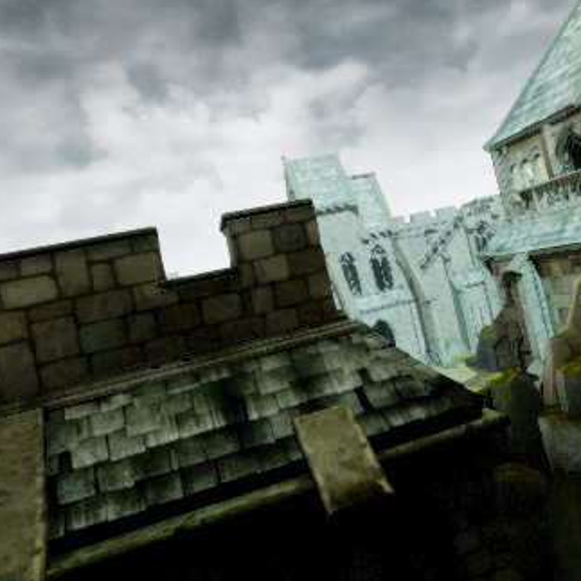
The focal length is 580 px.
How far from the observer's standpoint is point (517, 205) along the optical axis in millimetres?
28248

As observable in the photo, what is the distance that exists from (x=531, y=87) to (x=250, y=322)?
25106mm

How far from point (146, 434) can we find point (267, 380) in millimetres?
1692

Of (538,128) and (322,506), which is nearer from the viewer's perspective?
(322,506)

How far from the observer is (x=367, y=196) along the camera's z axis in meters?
55.0

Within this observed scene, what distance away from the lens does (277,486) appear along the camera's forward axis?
725 cm

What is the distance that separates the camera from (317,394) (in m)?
8.05

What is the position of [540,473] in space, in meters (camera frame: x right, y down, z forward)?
(7.94, 5.76, 17.98)

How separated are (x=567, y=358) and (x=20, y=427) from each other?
603 inches

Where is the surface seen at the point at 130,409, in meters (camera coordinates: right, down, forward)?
(-2.06, 1.53, 7.89)

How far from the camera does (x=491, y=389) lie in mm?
20565

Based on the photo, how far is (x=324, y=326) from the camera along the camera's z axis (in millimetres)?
8800

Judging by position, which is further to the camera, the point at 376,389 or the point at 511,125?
the point at 511,125

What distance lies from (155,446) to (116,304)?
6.68 feet

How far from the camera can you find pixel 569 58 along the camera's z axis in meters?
24.8

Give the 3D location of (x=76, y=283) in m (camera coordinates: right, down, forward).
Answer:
(-2.90, -0.12, 8.19)

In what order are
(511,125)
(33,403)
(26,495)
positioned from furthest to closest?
(511,125)
(33,403)
(26,495)

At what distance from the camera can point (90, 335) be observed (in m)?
8.21

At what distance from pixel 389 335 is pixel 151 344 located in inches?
2061

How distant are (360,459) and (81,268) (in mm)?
4543

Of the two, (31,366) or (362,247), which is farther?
(362,247)

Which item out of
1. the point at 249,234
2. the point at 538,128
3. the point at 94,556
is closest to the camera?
the point at 94,556

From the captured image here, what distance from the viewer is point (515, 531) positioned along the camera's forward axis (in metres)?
15.9
